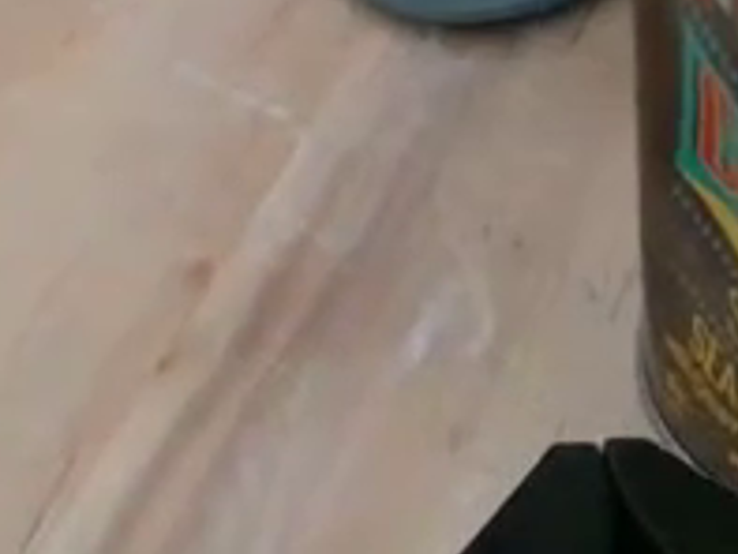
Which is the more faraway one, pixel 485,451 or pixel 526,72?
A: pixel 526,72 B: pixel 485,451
A
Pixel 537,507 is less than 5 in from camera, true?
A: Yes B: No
A
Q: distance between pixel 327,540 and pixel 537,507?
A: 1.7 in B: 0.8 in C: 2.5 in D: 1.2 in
C
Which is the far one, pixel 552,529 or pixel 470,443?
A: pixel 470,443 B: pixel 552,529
A
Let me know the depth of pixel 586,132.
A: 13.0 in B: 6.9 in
B
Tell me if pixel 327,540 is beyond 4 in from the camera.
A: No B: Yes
B
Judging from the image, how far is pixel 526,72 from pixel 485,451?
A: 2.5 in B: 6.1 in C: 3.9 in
A
